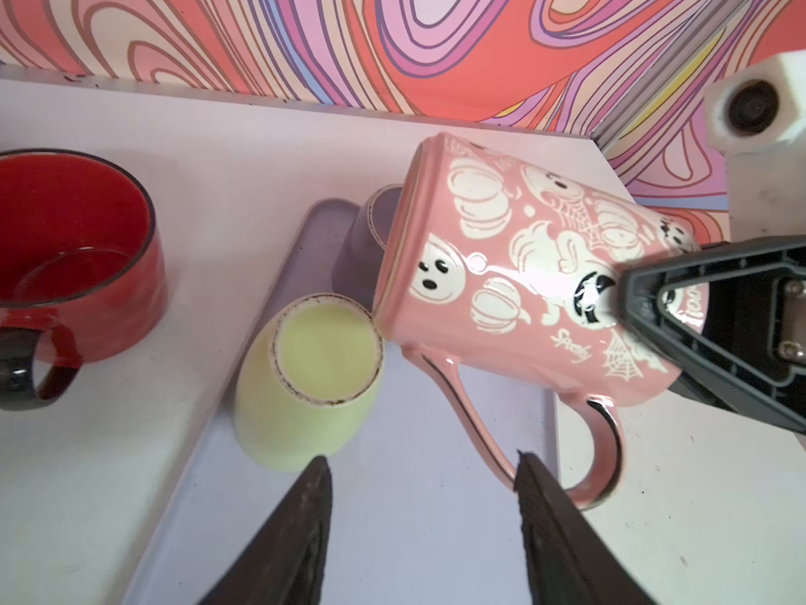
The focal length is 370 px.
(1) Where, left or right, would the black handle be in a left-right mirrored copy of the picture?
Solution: right
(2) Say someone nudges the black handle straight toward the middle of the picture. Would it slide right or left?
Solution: right
